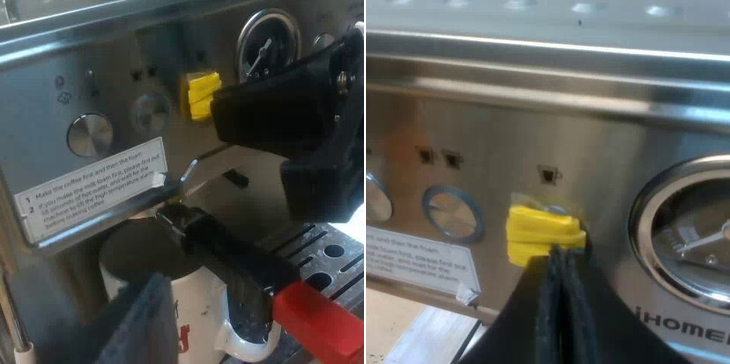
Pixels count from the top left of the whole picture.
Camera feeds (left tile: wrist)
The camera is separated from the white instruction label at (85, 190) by 235 mm.
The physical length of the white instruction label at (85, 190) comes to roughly 70 mm.
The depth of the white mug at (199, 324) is 349 mm.
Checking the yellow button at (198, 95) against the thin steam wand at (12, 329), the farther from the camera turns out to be the thin steam wand.
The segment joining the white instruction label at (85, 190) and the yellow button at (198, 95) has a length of 69 mm.
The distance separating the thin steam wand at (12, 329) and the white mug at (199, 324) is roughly 121 mm.
